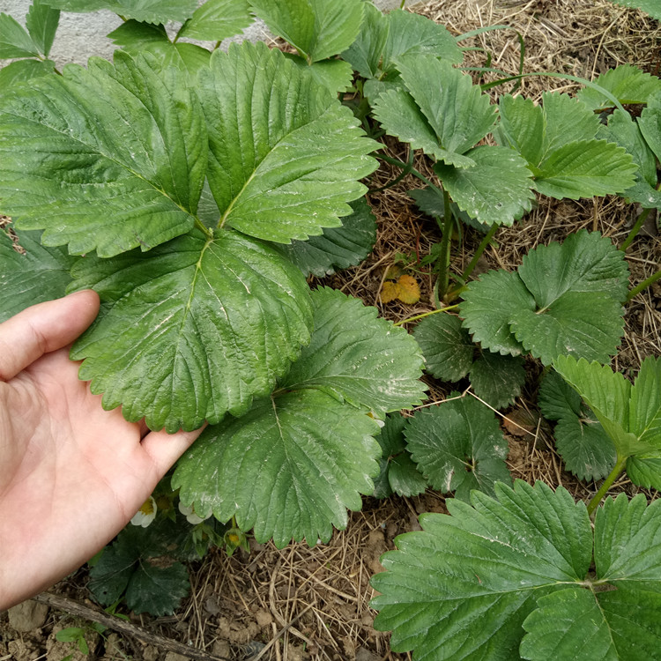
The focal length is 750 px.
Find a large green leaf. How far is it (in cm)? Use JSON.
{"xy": [191, 327], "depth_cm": 29.1}
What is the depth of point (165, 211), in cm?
29.5
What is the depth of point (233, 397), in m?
0.291
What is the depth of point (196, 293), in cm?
29.3
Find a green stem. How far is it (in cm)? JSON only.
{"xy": [445, 248], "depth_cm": 45.7}
